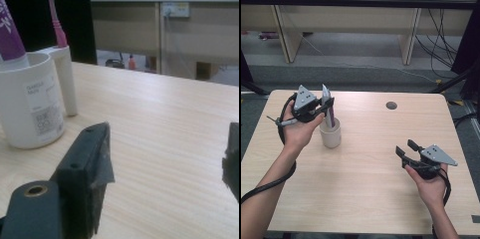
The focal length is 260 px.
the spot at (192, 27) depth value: 160 cm
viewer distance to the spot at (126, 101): 42 cm
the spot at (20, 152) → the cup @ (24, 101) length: 7 cm
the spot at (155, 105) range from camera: 40 cm
